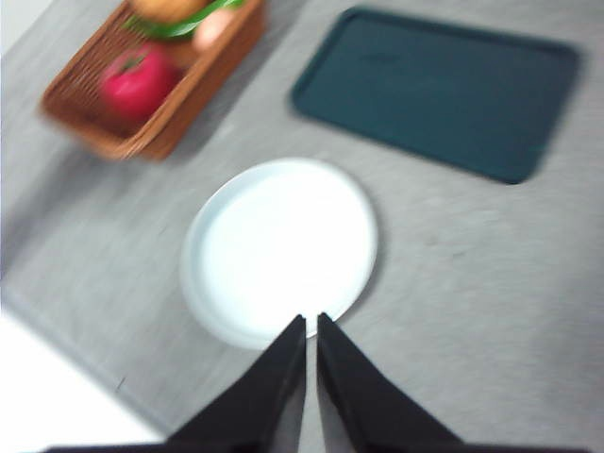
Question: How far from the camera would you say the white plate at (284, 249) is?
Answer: 40.6 cm from the camera.

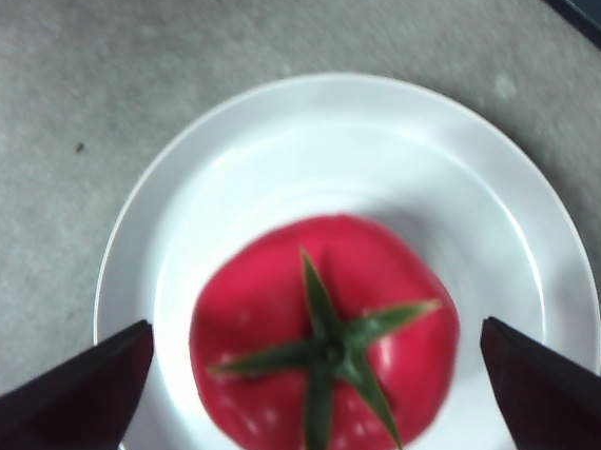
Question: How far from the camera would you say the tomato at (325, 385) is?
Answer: 12.5 cm from the camera.

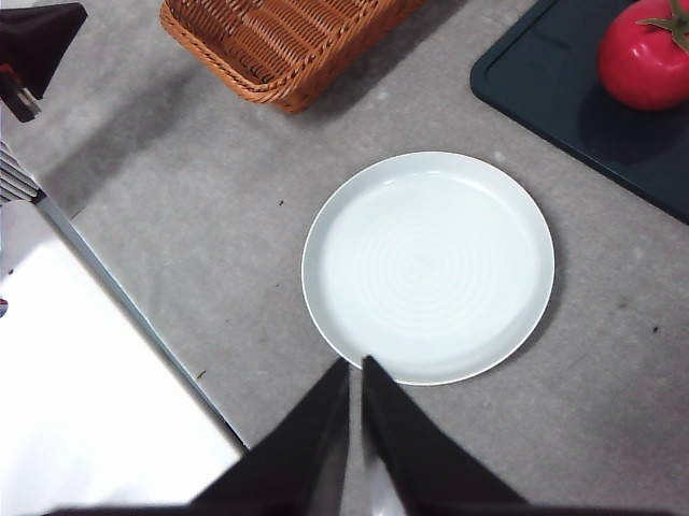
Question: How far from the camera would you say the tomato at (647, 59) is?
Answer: 33.2 cm from the camera.

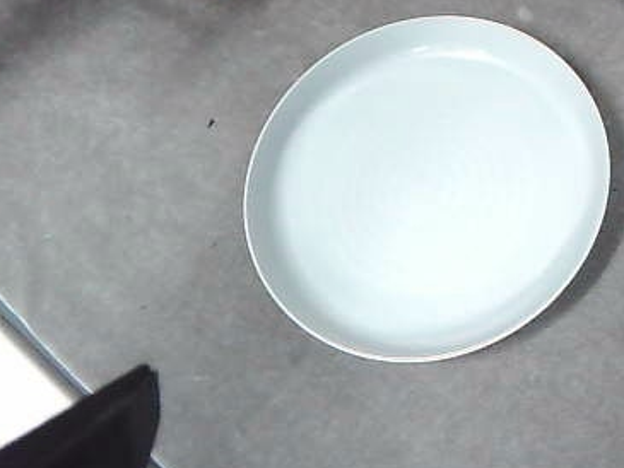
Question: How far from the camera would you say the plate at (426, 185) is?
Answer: 38.9 cm from the camera.

